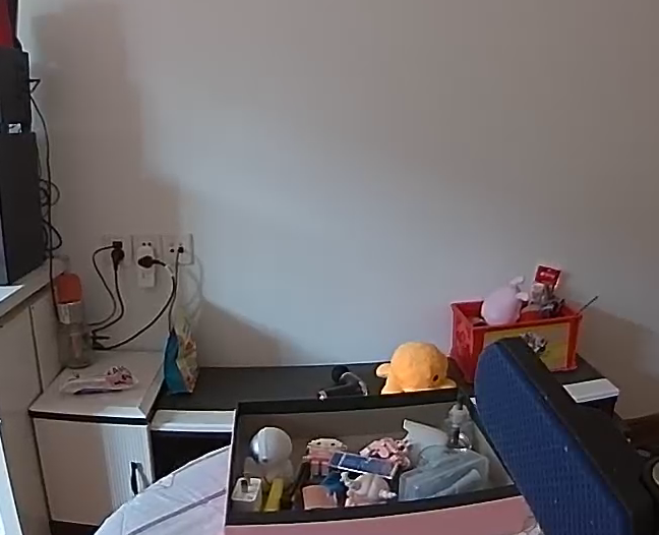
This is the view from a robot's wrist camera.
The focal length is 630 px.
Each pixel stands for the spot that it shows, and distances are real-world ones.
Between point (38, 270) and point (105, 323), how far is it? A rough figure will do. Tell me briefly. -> approx 0.3 m
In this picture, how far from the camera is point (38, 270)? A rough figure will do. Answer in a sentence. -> Point (38, 270) sits about 1.5 m away.
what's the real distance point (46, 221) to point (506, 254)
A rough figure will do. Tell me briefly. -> Roughly 1.3 m in a straight line.
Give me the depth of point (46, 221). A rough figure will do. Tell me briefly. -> Maybe 1.7 m.
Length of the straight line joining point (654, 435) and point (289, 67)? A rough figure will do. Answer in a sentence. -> That's roughly 1.7 m.
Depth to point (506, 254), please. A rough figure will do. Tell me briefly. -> Depth: 1.8 m.
